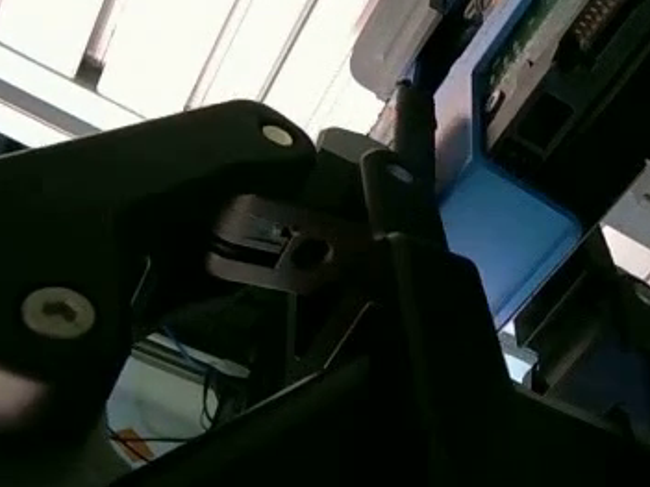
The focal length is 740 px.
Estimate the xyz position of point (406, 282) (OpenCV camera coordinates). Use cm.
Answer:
(1.0, 0.5, 8.6)

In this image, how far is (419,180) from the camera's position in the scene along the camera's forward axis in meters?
0.113

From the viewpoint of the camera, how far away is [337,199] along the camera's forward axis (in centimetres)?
11.1

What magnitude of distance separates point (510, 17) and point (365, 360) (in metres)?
0.081

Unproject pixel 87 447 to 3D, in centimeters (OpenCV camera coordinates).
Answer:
(-2.2, 1.9, 7.2)

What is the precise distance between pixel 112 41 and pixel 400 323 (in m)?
0.227

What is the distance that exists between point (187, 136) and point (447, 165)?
42 millimetres

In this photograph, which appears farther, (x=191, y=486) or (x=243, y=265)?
(x=243, y=265)

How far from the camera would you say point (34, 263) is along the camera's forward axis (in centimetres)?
7.6

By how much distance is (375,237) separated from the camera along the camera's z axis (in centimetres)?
9.7

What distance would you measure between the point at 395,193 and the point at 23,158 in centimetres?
4.8

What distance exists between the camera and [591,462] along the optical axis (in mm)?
79

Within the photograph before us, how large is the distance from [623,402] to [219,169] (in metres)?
0.062

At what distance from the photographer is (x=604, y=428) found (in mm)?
86

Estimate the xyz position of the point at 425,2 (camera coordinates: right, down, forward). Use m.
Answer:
(0.031, -0.075, 0.225)

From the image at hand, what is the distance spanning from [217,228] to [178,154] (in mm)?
12

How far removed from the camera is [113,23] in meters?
0.270

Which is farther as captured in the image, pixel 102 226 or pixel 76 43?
pixel 76 43

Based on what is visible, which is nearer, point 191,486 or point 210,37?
point 191,486

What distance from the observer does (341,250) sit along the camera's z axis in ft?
0.350

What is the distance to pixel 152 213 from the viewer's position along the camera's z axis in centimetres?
9.1

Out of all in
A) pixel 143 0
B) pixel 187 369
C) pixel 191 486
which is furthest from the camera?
pixel 187 369

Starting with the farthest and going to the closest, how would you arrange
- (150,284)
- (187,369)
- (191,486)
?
1. (187,369)
2. (150,284)
3. (191,486)
